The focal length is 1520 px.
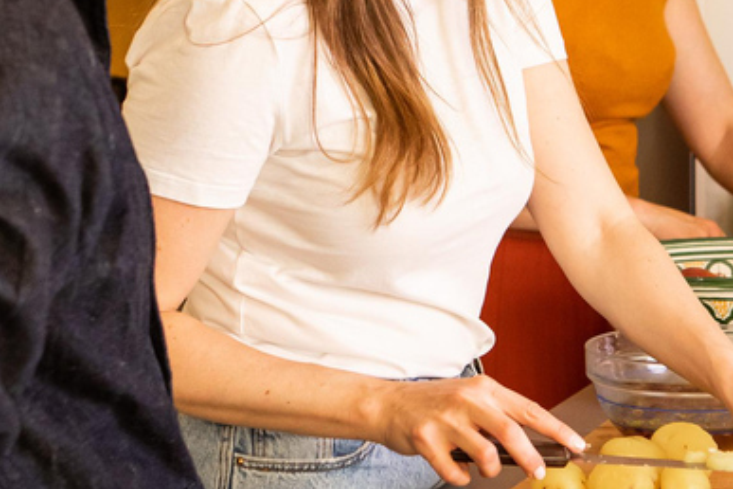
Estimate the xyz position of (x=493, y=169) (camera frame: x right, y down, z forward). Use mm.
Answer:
(104, -61, 1234)

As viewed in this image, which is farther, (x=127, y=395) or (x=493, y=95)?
(x=493, y=95)

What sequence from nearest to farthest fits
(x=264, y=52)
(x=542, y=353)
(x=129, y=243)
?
(x=129, y=243) → (x=264, y=52) → (x=542, y=353)

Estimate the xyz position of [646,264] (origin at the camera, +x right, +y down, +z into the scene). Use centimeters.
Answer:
(25, 2, 135)

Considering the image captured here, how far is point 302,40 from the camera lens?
3.72 ft

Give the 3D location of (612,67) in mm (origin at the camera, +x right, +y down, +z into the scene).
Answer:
(353, -254, 2149)

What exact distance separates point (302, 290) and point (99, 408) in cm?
42

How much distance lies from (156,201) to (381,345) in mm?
219

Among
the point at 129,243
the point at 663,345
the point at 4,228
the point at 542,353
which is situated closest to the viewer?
the point at 4,228

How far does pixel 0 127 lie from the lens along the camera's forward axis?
608mm

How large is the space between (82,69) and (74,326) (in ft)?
0.42

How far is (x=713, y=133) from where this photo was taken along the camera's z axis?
2437mm

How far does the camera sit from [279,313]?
117 cm

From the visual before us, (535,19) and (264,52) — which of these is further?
(535,19)

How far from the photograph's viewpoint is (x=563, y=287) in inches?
70.6

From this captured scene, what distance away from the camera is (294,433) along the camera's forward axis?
3.74 feet

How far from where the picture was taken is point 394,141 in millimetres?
1152

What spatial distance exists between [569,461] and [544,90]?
0.39m

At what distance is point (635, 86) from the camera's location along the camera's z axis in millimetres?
2192

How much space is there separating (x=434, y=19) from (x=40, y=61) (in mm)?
662

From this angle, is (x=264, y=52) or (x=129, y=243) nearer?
(x=129, y=243)

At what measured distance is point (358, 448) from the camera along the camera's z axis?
3.79ft

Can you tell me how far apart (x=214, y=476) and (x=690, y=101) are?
146cm
